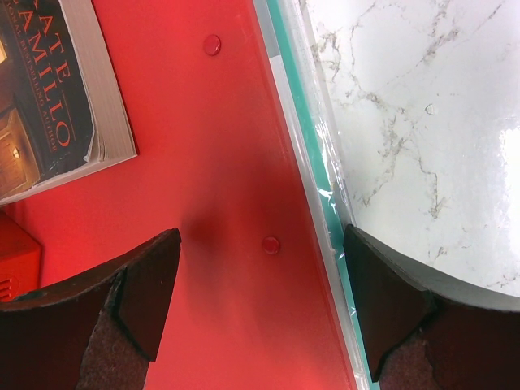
Counting only the direction the gripper points, the dark cover @ (45, 115) is ahead of the jaw tips by 52 mm.
Measured against the claw, the dark cover @ (45, 115) lies left.
The approach depth from the fingertips to the book is about 42 mm.
The left-right offset of the red plastic folder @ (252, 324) with respect to the end effector is 5 mm to the left.
Centering the tool tip on the book calls for a sideways translation of 95 mm to the left.
